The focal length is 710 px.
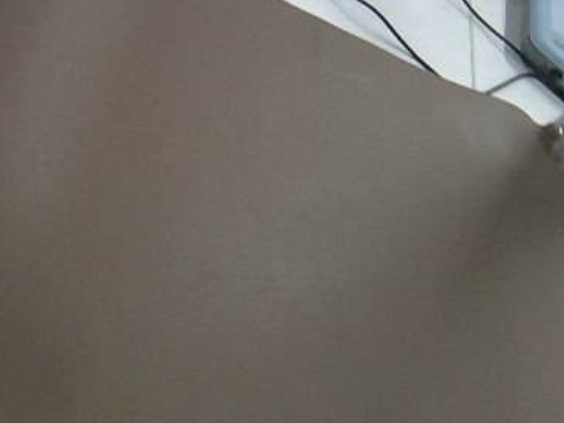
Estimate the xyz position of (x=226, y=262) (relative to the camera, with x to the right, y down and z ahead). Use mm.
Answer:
(-24, 22, 310)

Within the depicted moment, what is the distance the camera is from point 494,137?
1.472ft

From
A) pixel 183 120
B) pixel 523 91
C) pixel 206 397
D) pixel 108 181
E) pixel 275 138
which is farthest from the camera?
pixel 523 91

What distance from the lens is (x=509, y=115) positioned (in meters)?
0.466

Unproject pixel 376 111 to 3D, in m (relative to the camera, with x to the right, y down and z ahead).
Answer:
(0.052, -0.056, 0.412)

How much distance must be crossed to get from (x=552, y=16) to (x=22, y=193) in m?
0.618

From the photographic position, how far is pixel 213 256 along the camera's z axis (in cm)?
30.8

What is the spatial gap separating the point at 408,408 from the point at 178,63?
0.196 m

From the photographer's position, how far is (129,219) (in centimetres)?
29.6

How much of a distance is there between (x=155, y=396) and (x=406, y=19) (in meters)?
0.495

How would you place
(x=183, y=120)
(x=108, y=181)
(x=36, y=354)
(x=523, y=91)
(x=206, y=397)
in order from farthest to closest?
(x=523, y=91) → (x=183, y=120) → (x=108, y=181) → (x=206, y=397) → (x=36, y=354)

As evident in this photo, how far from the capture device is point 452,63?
0.664 m

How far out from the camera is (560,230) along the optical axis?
0.436 meters

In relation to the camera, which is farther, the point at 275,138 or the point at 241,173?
the point at 275,138

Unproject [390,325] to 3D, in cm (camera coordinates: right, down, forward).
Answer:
(5.0, 5.3, 33.8)

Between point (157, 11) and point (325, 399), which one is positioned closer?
point (325, 399)

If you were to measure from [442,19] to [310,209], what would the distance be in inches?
16.13

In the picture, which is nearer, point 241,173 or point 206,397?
point 206,397

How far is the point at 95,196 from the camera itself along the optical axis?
0.293m

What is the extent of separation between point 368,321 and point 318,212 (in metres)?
0.058

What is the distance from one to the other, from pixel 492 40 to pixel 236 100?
43.3 cm

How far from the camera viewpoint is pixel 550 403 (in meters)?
0.363

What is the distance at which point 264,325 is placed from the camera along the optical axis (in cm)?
30.3
